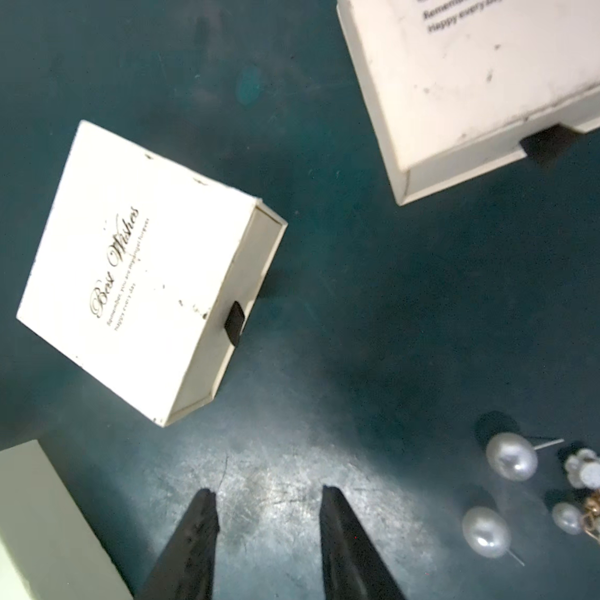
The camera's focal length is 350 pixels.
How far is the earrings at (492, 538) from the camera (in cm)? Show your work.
Real size ≈ 1.3 cm
Edges: (472, 549), (509, 530)
Size in pixels = sqrt((509 - 472)^2 + (549 - 530)^2) = 42 px
Depth = focal length * real size / size in pixels = 350 * 1.3 / 42 = 10.8 cm
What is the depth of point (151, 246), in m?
0.12
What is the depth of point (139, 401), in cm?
12.6
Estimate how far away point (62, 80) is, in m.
0.19
